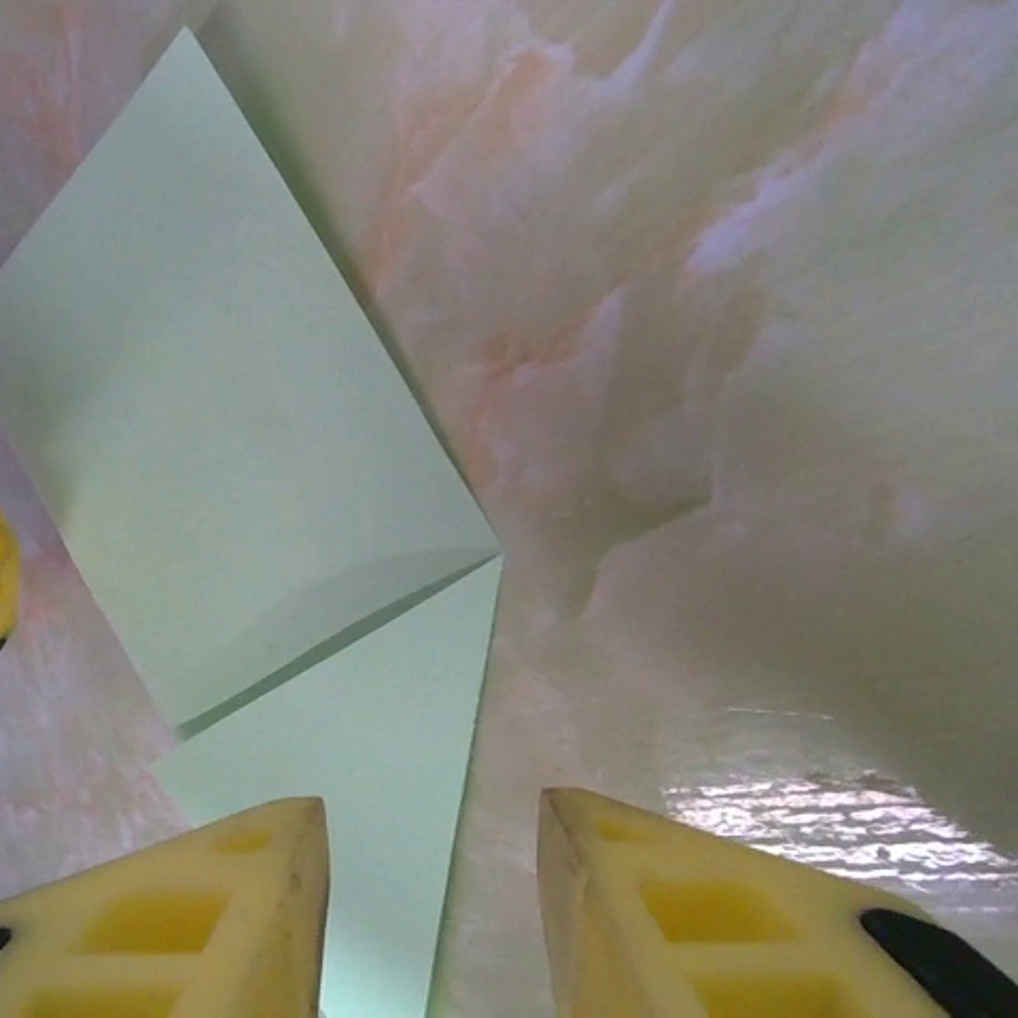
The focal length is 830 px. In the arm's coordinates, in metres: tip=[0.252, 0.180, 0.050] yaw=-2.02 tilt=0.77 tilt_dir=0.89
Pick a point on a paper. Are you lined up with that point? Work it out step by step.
Paper: pixel (276, 535)
Where the gripper would land if it went straight down: (613, 706)
Offset right in the picture ≈ -0.075 m
Offset up in the picture ≈ 0.013 m
Picture right, in the arm's axes = (cos(yaw), sin(yaw)) = (cos(-2.02), sin(-2.02)) = (-0.434, -0.901)
Picture up, in the arm's axes = (-sin(yaw), cos(yaw)) = (0.901, -0.434)
Move = offset right × picture right + offset up × picture up = -0.075 × (-0.434, -0.901) + 0.013 × (0.901, -0.434) = (0.044, 0.062) m
Goal = tip + move = (0.252, 0.180) + (0.044, 0.062) = (0.296, 0.242) m
Distance to move = √(0.044² + 0.062²) = 0.076 m
Lined up (within 0.02 m)? 0.076 ≥ 0.02, so no
